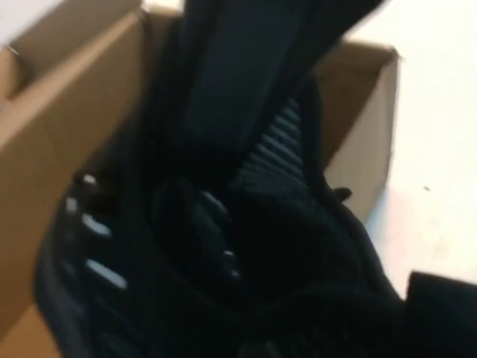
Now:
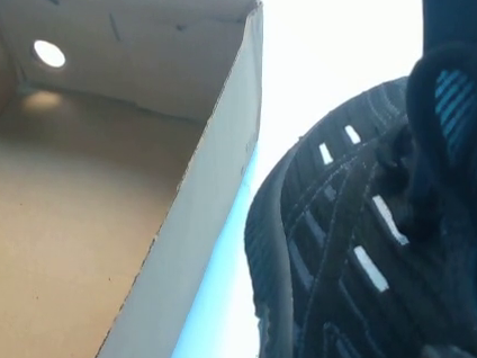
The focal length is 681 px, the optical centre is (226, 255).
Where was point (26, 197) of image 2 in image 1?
hidden
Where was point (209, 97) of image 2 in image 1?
[343, 146]
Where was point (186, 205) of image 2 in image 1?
hidden
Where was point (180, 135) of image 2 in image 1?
hidden
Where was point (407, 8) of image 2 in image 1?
out of view
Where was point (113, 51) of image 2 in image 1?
hidden
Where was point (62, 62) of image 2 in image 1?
hidden
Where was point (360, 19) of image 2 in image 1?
out of view
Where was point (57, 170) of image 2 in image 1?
hidden
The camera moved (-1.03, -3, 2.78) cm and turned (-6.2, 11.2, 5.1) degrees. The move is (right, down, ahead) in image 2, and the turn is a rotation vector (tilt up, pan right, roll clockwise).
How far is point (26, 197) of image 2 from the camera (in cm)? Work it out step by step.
Match in image 1: hidden, so can't triangulate
Depth ≈ 49.8 cm
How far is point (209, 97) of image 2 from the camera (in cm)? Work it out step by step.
Match in image 1: (343, 146)
Lens distortion: small
Corrected for the turn = (343, 146) rotated by (6.2, -11.2, -5.1) degrees = (196, 66)
Shift in y = 66 − 97 = -31 px
Pixels from centre = 66 − 255 = -189 px
Depth = (focal length × move down − pixels from centre × move ahead) / shift = (681 × (-3) − (-189) × 2.78) / (-31) = (-2043 − (-525.42)) / (-31) = -1517.58 / (-31) = 49.0 cm
